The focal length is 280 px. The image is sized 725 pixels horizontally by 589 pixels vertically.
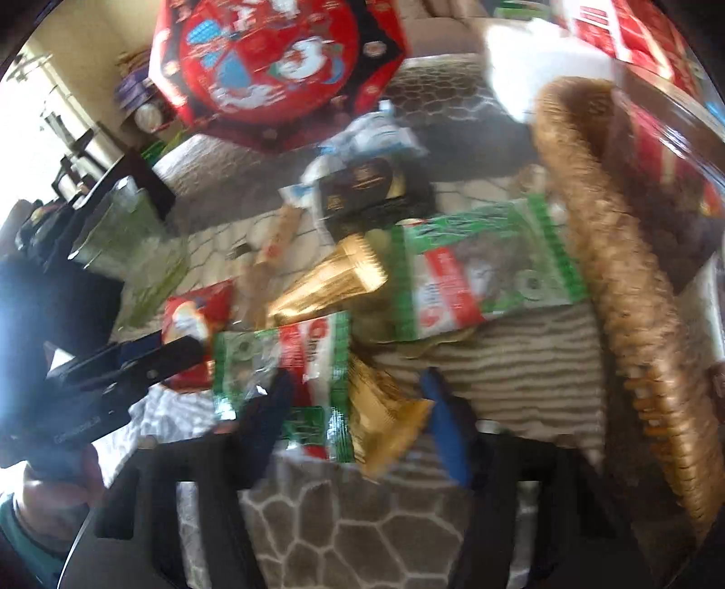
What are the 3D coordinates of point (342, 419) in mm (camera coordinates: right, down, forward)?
(-6, 45, 103)

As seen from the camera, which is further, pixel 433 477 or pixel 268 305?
pixel 268 305

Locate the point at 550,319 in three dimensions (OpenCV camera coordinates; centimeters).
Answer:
(9.1, 0.7, 10.8)

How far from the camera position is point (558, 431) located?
86 millimetres

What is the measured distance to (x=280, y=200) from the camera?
22.1 centimetres

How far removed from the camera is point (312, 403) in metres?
0.110

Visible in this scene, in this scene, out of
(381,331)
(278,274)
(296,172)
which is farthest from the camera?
(296,172)

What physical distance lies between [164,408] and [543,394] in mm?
232

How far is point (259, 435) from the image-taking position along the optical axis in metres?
0.082

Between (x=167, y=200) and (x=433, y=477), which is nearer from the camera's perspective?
(x=433, y=477)

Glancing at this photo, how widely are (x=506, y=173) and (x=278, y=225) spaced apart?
0.166m

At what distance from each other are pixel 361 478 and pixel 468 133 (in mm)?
253

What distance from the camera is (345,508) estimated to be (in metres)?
0.098

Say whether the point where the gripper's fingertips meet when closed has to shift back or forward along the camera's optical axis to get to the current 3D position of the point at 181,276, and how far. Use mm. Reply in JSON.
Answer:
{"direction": "forward", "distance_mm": 93}

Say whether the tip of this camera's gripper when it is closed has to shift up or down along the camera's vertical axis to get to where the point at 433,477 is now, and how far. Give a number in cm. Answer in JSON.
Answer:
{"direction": "down", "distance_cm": 3.4}

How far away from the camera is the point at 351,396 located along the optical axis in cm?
10.6

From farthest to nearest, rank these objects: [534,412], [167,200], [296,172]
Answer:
[167,200] → [296,172] → [534,412]

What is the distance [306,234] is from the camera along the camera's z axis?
18.3 cm

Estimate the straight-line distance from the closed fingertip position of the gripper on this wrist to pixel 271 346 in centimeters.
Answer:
4.6

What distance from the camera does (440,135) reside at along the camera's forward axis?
198 millimetres

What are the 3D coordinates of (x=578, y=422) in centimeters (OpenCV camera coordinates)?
(9.5, 5.0, 8.3)

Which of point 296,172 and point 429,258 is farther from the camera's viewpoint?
point 296,172

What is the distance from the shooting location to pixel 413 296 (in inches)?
4.94

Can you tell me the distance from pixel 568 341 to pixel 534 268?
0.125 feet

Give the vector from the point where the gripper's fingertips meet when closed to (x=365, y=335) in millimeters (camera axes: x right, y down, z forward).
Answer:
(3, -22, 3)

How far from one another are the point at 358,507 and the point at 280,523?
0.043m

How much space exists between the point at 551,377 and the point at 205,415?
0.188m
